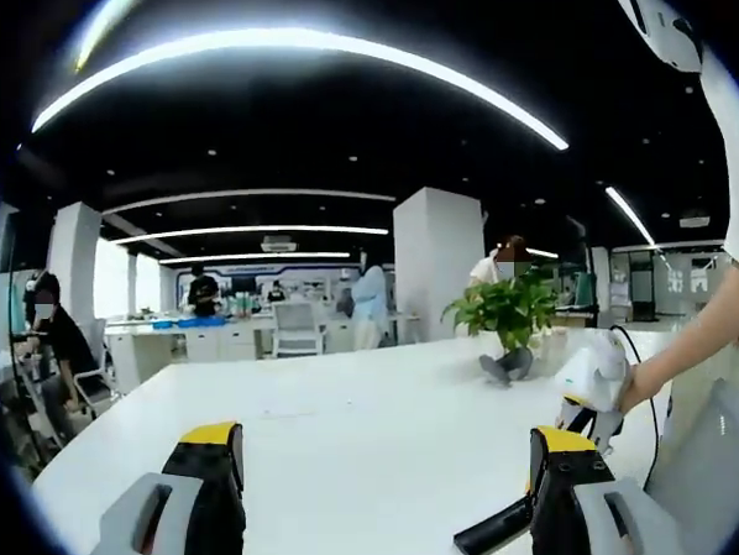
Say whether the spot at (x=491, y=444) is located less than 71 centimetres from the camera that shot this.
Yep
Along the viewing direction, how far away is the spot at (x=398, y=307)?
368.2 centimetres
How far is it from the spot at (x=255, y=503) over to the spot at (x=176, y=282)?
527.1 centimetres
